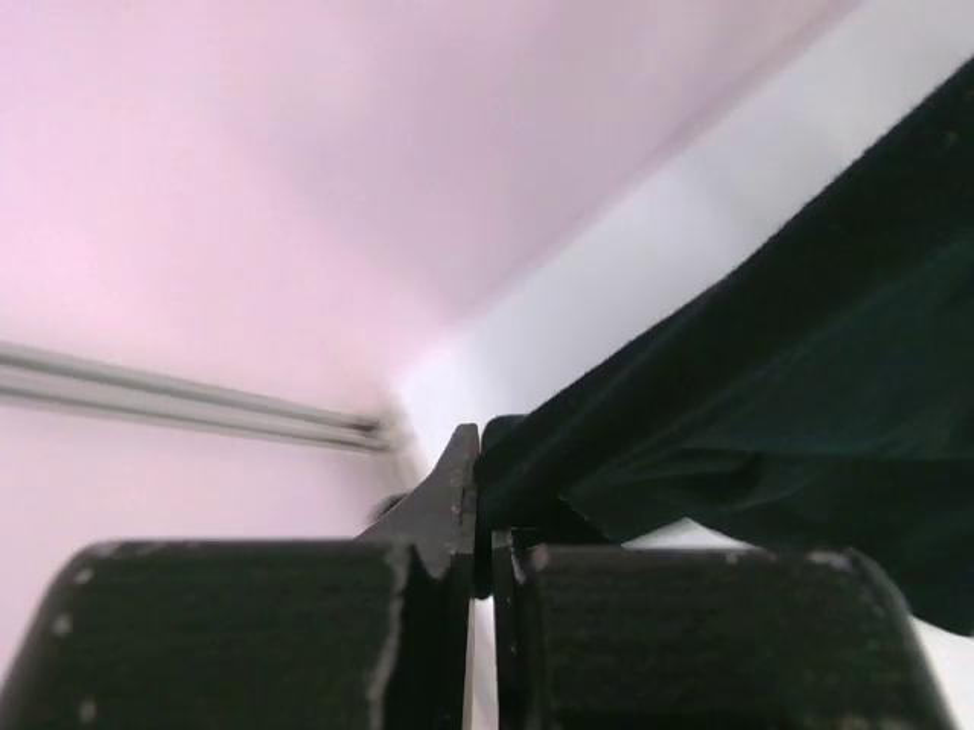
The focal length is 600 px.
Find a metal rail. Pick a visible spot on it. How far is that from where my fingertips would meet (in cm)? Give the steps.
Where the fingertips would meet: at (483, 436), depth: about 14.9 cm
Metal rail: at (41, 379), depth: about 40.2 cm
Forward = object depth - fingertip depth = 40.2 - 14.9 = 25.3 cm
Right of the fingertips: about -30.4 cm
Down from the fingertips: about -0.8 cm
Distance = sqrt(forward^2 + right^2 + down^2) = sqrt(25.3^2 + (-30.4)^2 + (-0.8)^2) = 39.6 cm
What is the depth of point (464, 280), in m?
0.559
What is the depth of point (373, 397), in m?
0.653
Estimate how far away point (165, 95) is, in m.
0.312
